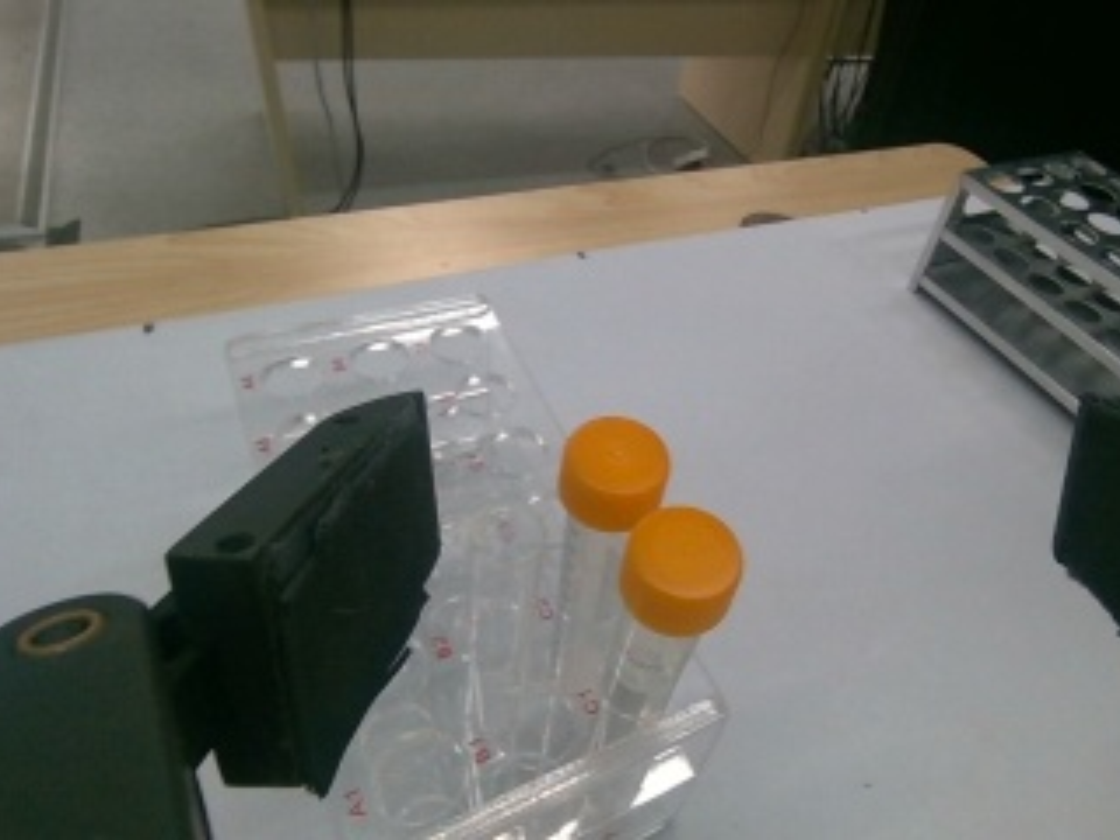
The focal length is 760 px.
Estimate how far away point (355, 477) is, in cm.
7.7
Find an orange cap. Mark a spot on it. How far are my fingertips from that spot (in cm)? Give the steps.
Where the fingertips would meet: pixel (735, 433), depth ≈ 11.2 cm
Orange cap: pixel (680, 561), depth ≈ 13.1 cm
Ahead = object depth - fingertip depth = 13.1 - 11.2 = 1.9 cm
Right of the fingertips ≈ -0.8 cm
Down from the fingertips ≈ 2.2 cm
Straight-line distance = √(ahead² + right² + down²) = √(1.9² + (-0.8)² + 2.2²) = 3.0 cm
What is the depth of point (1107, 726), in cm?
25.7
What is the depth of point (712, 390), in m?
0.345
